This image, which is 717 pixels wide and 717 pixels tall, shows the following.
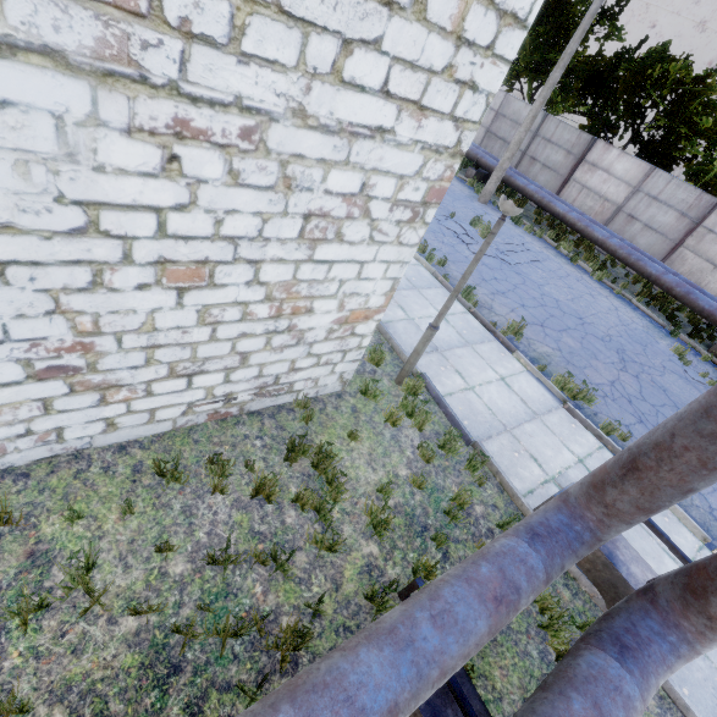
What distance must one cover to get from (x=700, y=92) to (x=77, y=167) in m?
25.0

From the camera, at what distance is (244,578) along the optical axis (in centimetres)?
389

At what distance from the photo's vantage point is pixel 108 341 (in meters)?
3.35

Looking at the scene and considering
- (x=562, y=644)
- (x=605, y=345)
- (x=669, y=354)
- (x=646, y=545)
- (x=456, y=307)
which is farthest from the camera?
(x=669, y=354)

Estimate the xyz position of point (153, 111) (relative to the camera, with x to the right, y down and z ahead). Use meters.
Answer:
(-1.26, -1.52, 2.35)

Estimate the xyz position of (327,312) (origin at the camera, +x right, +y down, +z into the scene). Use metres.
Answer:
(-0.37, -0.55, 4.63)

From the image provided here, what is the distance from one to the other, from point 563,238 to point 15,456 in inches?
761

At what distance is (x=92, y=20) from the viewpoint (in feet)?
6.37

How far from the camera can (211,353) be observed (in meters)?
4.12

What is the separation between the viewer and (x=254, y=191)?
306cm

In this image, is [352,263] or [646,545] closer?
[352,263]

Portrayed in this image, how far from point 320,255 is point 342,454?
2.77 meters

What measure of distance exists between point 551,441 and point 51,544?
7.33 meters

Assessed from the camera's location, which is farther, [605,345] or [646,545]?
[605,345]

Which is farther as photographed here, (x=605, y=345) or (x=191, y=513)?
(x=605, y=345)

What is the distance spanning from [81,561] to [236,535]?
1.38 m

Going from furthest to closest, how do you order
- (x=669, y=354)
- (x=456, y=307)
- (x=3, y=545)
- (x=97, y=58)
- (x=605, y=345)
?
(x=669, y=354)
(x=605, y=345)
(x=456, y=307)
(x=3, y=545)
(x=97, y=58)

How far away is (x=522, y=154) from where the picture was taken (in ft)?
68.2

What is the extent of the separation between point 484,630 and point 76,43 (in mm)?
4692

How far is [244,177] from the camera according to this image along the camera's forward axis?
2.94 metres

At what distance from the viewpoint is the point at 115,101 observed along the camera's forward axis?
87.5 inches

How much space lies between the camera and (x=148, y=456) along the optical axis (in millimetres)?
4386

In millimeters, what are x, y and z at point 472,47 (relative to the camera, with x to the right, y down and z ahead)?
(908, -2503, 3154)
